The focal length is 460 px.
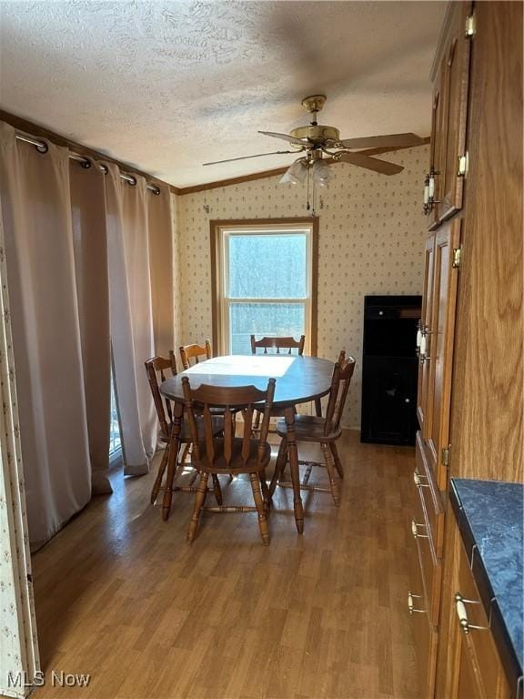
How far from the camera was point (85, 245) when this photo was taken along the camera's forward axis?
2.90 metres

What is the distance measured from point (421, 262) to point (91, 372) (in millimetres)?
2883

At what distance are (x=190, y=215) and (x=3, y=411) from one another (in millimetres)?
3393

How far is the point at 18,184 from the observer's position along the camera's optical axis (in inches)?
89.3

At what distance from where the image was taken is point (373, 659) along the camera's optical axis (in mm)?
1751

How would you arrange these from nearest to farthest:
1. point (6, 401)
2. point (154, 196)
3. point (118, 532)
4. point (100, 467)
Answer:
point (6, 401)
point (118, 532)
point (100, 467)
point (154, 196)

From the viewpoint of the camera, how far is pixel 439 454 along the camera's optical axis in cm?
127

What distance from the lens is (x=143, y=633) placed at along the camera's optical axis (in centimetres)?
187

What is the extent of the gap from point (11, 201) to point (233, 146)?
1622mm

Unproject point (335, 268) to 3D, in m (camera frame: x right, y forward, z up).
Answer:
(0.67, 4.23, 0.74)

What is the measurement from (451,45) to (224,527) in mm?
2443

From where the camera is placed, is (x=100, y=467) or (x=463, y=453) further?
(x=100, y=467)

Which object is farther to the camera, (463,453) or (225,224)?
(225,224)

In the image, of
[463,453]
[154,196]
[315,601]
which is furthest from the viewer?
[154,196]

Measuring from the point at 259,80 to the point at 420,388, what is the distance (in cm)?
163

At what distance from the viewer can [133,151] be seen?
3.09 metres

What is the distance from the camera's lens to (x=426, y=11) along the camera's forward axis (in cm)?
175

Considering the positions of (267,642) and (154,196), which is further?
(154,196)

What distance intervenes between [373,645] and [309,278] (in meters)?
3.10

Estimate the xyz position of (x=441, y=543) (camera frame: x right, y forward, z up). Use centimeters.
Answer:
(49, 125, -53)

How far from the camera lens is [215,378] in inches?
118

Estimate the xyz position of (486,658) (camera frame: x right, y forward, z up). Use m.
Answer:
(0.41, 0.85, -0.57)

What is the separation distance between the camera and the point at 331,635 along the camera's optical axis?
1.87m
